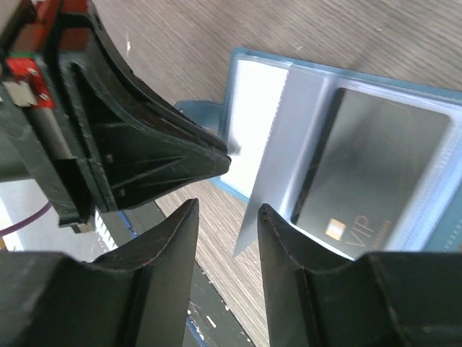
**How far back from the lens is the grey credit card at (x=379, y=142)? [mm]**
About 142 mm

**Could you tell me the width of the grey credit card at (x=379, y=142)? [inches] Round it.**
About 2 in

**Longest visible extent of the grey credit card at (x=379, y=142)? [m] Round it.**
About 0.08 m

